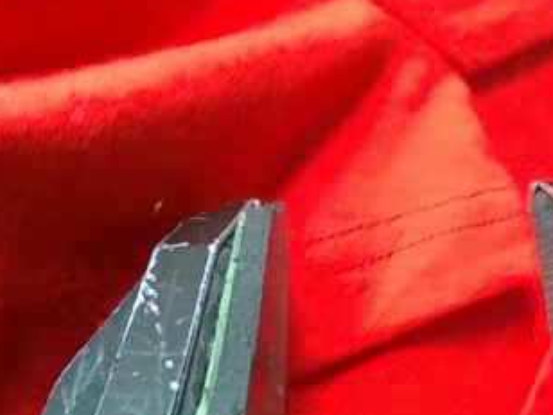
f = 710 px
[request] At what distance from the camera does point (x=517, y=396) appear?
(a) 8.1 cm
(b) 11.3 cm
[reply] (b)
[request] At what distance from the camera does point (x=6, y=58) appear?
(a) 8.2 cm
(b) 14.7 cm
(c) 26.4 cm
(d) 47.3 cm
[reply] (a)
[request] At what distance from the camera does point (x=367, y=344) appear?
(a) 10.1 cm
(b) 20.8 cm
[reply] (a)
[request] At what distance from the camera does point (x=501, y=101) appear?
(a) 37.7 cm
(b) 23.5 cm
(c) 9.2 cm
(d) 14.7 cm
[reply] (d)
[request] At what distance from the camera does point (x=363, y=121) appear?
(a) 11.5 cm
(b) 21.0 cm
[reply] (a)
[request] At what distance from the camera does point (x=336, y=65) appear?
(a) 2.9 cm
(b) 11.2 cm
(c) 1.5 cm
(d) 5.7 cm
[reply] (b)
